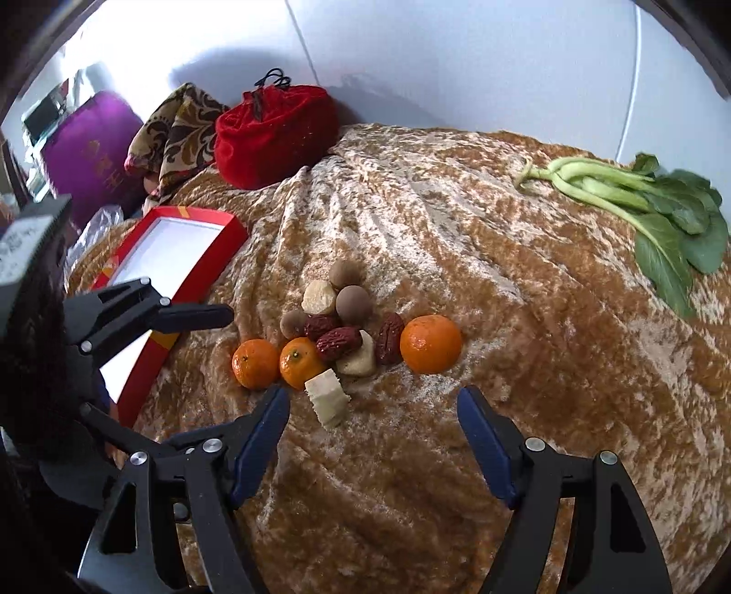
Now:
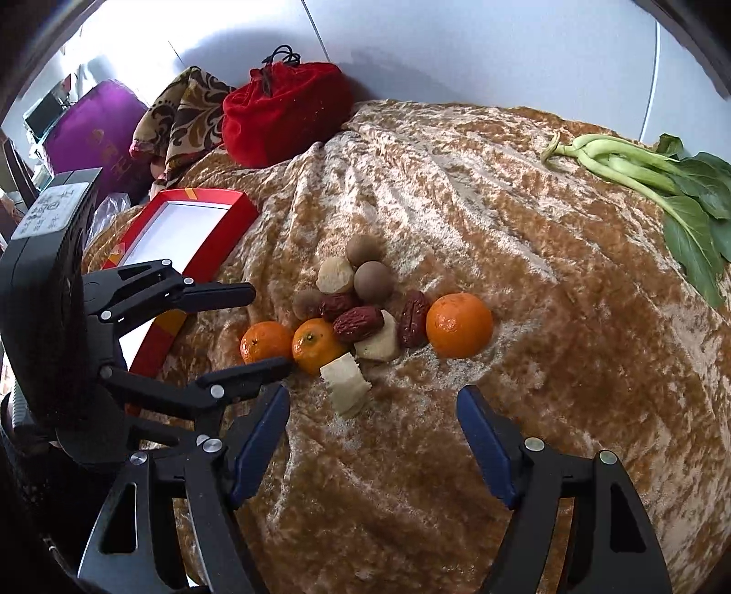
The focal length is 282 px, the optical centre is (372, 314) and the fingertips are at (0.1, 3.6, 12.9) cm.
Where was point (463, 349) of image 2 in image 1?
[434, 366]
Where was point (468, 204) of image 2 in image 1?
[442, 230]
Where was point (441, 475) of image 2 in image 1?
[414, 479]
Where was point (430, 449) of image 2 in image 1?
[404, 456]
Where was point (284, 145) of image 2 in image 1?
[274, 168]
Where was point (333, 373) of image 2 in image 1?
[316, 387]
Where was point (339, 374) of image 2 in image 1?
[322, 388]
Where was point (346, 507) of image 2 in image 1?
[329, 509]
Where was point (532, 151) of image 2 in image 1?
[508, 176]
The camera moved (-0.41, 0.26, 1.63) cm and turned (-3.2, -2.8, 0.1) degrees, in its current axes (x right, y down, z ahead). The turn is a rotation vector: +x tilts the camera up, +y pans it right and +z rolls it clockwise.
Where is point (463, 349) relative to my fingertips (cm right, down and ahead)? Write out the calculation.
Same point in image 1: (434, 366)
Lens distortion: too large to triangulate
Depth by eye ≈ 13.1 cm
Right of the camera ≈ 4.4 cm
Down from the camera ≈ 1.7 cm
From the fingertips = (right, down, depth) − fingertips = (4.4, 1.7, 13.1) − (0.1, 3.6, 12.9) = (4.3, -1.9, 0.2) cm
Between the fingers? no
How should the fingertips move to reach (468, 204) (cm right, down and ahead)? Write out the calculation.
Same point in image 1: (442, 230)
Lens distortion: too large to triangulate
Depth by eye ≈ 16.6 cm
Right of the camera ≈ 6.2 cm
Down from the camera ≈ -7.2 cm
From the fingertips = (right, down, depth) − fingertips = (6.2, -7.2, 16.6) − (0.1, 3.6, 12.9) = (6.1, -10.8, 3.7) cm
Between the fingers? no
